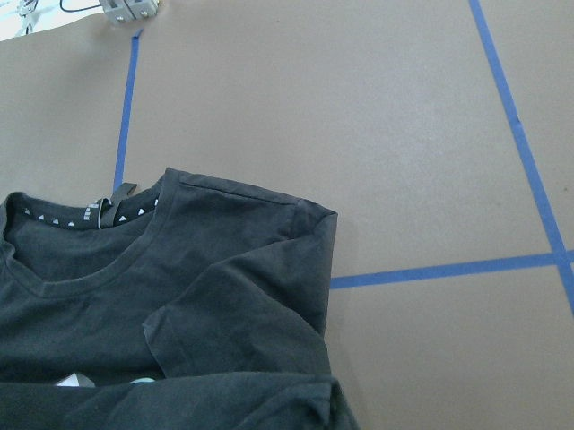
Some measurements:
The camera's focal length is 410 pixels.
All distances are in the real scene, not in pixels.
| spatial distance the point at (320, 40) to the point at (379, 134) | 6 in |
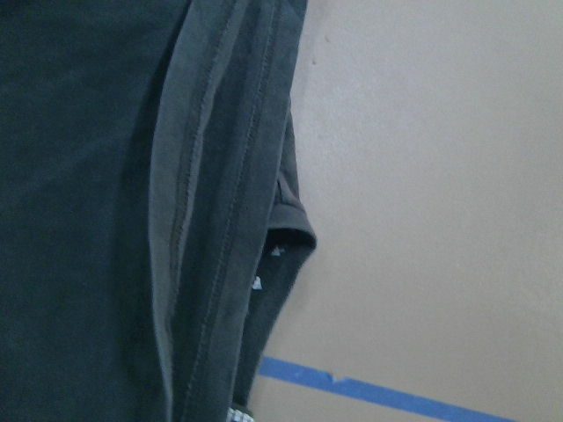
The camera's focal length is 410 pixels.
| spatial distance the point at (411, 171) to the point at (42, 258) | 9 in |
